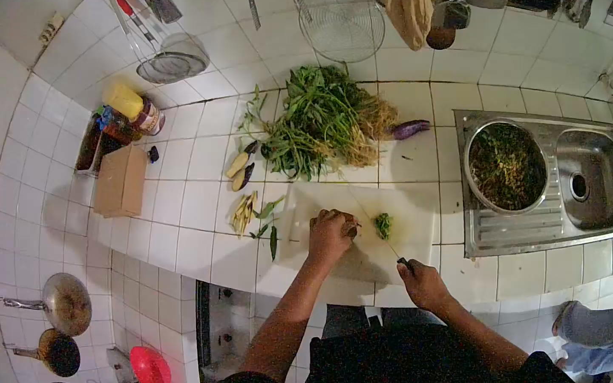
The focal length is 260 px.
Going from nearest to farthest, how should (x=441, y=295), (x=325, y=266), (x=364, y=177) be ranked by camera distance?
(x=441, y=295) < (x=325, y=266) < (x=364, y=177)

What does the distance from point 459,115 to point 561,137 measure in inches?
14.56

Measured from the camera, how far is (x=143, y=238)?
83.5 cm

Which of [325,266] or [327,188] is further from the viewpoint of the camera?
[327,188]

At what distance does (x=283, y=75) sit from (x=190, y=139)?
0.407 meters

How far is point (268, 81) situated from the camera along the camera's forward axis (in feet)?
2.437

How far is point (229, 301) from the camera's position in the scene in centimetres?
134.7

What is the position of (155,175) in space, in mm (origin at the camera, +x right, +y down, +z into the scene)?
(-576, -50, 877)

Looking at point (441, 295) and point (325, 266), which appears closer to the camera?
point (441, 295)

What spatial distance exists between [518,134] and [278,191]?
2.144 ft

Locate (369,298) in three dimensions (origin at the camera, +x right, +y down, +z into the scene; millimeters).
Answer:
(142, 258, 578)

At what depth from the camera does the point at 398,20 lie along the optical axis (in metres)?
0.343

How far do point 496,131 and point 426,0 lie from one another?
1.372 ft

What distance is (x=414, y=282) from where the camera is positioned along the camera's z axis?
0.450 m

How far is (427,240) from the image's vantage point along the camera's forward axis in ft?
1.854

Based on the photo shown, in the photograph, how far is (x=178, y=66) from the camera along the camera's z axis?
61.3 centimetres

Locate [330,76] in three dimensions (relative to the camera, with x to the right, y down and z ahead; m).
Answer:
(0.060, -0.308, 0.659)

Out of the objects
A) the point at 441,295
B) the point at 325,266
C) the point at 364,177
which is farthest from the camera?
the point at 364,177

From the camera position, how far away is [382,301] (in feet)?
1.868

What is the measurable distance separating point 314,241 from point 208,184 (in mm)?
423

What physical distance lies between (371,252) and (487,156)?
0.385 meters

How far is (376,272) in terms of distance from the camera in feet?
1.911
